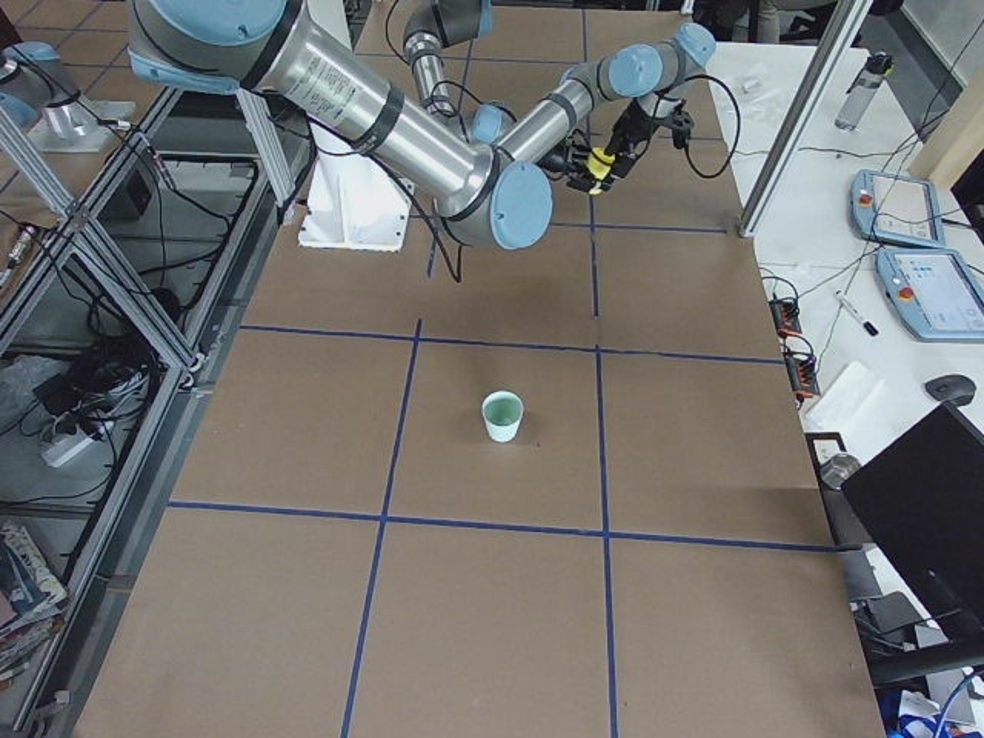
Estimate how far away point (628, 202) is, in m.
1.519
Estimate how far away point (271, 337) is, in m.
1.260
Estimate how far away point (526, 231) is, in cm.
79.2
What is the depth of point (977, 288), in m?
1.453
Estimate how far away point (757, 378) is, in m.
1.194
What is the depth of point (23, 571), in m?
1.562
